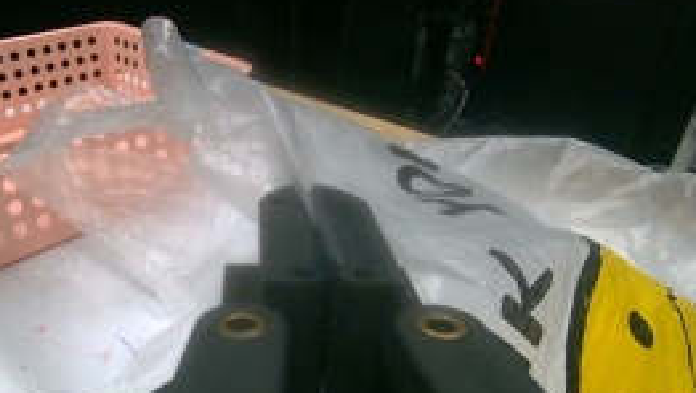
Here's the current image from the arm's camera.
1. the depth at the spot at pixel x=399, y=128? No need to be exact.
approximately 579 millimetres
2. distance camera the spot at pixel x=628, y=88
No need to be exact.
approximately 1684 millimetres
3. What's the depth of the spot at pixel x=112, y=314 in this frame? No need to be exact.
approximately 293 millimetres
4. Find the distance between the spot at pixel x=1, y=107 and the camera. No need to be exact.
approximately 468 millimetres
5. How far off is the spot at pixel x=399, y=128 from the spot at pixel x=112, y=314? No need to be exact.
approximately 358 millimetres
